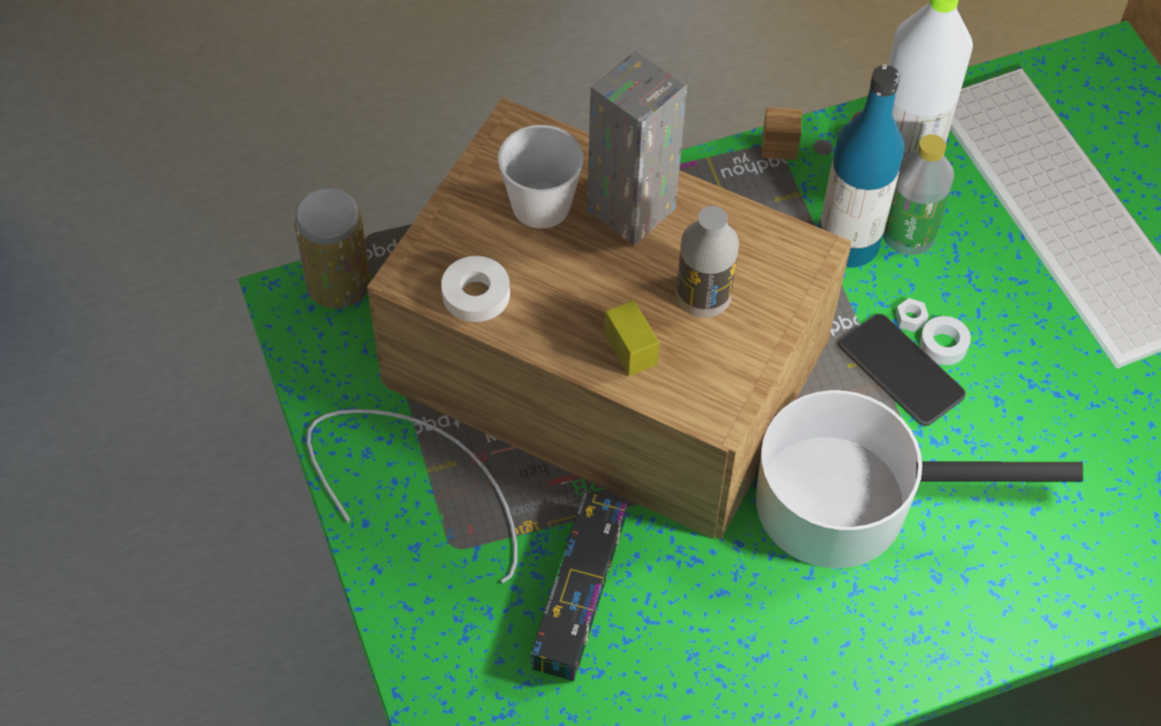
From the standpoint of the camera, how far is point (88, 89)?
10.690 ft

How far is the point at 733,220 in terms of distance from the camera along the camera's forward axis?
2018 mm

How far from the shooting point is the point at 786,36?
334.7cm

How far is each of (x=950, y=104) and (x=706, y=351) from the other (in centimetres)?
46.9

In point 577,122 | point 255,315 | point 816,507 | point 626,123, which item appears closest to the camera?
point 626,123

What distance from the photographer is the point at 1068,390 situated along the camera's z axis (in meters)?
2.13

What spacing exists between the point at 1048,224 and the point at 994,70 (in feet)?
0.86

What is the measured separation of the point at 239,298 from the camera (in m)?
3.02

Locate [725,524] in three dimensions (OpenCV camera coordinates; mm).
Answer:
(156, 174, 2002)

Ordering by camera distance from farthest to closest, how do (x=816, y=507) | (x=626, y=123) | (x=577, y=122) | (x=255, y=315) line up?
(x=577, y=122), (x=255, y=315), (x=816, y=507), (x=626, y=123)

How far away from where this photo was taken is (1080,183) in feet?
7.46

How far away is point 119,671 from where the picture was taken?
2.67 m

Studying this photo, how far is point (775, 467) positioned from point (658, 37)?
145.8cm

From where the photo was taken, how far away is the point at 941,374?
6.993 feet

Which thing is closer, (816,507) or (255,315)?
(816,507)

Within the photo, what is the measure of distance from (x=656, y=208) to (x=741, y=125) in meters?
1.29

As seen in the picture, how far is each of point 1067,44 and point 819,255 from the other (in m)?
0.64

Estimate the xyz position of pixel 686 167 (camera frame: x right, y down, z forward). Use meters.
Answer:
(0.131, -0.243, 2.300)

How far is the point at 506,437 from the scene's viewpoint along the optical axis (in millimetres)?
2074

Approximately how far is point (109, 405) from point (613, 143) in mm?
1314

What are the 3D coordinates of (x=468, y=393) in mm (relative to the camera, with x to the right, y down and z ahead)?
(-123, 33, 2034)

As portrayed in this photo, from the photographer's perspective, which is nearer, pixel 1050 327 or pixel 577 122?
pixel 1050 327

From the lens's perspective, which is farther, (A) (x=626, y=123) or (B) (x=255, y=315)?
(B) (x=255, y=315)
